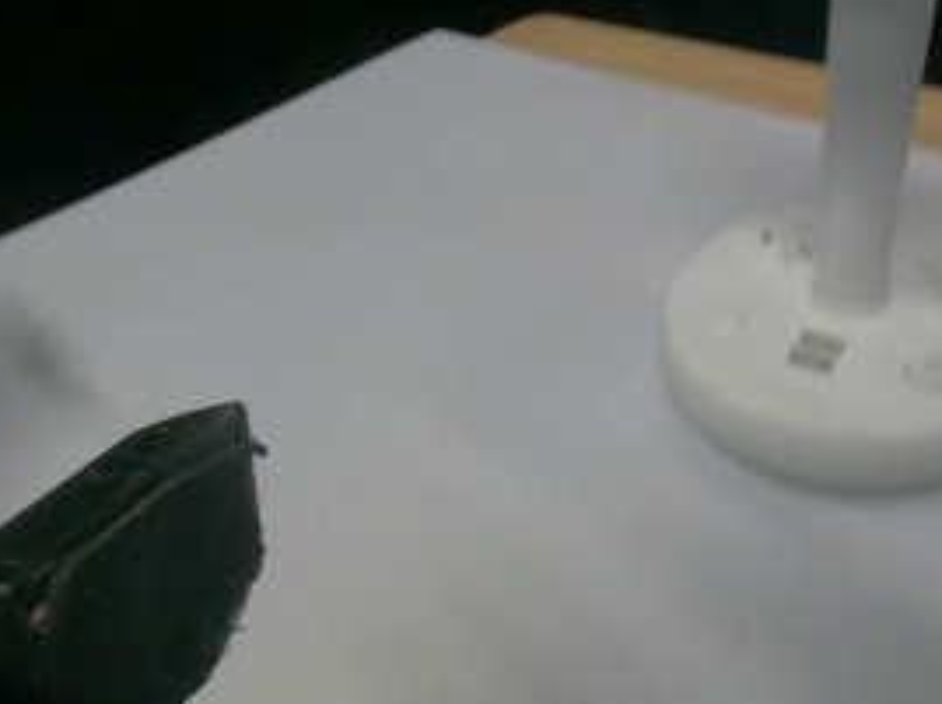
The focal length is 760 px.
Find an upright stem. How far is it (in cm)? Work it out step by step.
Position in the image: (877, 113)
Endpoints: (826, 137), (909, 143)
Apparent size = sqrt((909 - 826)^2 + (143 - 137)^2) = 83 px
True size ≈ 2.1 cm
Depth = focal length * true size / apparent size = 760 * 2.1 / 83 = 19.2 cm
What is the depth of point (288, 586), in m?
0.234
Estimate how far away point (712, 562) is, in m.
0.214
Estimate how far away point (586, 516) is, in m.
0.234
